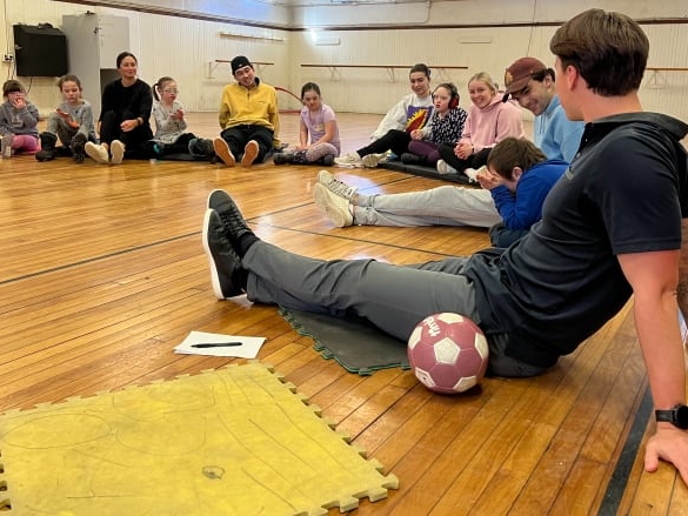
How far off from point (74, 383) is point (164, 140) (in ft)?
18.1

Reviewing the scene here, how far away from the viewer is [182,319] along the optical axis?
2.58 meters

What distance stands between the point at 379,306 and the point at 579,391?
2.19 feet

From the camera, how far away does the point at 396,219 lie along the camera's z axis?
4288 mm

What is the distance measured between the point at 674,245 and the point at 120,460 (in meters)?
1.34

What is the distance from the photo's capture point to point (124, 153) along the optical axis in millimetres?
7037

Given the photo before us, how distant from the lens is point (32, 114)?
730 centimetres

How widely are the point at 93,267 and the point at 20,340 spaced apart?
0.90 metres

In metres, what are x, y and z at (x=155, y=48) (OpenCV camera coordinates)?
(-3.74, -4.16, 13.71)

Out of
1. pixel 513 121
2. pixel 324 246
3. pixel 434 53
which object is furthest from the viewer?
pixel 434 53

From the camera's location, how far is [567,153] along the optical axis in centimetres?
367

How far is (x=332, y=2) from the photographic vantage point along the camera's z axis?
1686 centimetres

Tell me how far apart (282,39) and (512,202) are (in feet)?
50.3

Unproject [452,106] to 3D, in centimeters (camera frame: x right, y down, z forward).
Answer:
(101, -142, 643)

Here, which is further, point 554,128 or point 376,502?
point 554,128

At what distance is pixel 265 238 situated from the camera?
12.6 feet

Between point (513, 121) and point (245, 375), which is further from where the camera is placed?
point (513, 121)

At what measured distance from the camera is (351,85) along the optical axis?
56.7 feet

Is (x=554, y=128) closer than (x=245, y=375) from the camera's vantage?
No

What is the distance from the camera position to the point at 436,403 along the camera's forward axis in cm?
197

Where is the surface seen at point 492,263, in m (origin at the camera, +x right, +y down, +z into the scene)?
(0.46, 0.02, 2.16)

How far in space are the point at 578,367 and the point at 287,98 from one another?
16230 mm

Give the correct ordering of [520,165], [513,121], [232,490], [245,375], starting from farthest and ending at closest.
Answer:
[513,121], [520,165], [245,375], [232,490]
